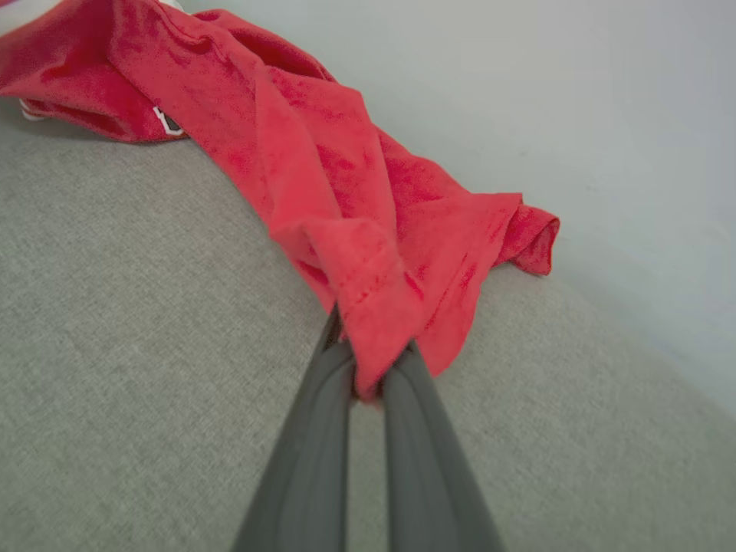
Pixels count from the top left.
**What's the camera's distance to the spot at (129,491) in inches?**
5.3 inches

**camera to the spot at (658,377) longer than camera to the spot at (402,22)? Write 1 for yes and 0 for no.**
0

**which one is more distant the spot at (400,78) or the spot at (128,386)**
the spot at (400,78)

**How far is the spot at (547,169) from the spot at (523,292) in inches?**
7.3 inches

**How far away does the spot at (523,292) sit from the point where this was shot in inches?**
9.8 inches

**How far off is the spot at (402,22) from the spot at (400,78) in inches?**
2.1 inches

